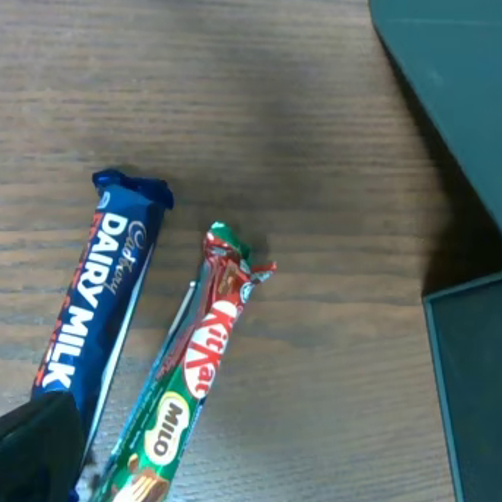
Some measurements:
What is the current distance between the fingertips and the blue Dairy Milk bar @ column 100, row 302? [meters] A rough figure will do. Tell me briefly. -> About 0.13 metres.
How far forward, along the gripper's axis, is the green KitKat Milo bar @ column 195, row 375 from the tips of the jaws? [meters] A rough figure will do. Tell me briefly. -> Around 0.08 metres forward.
Which way should the end effector shift to line up with the green KitKat Milo bar @ column 195, row 375, left or right? Tell me briefly. -> Hmm, left.
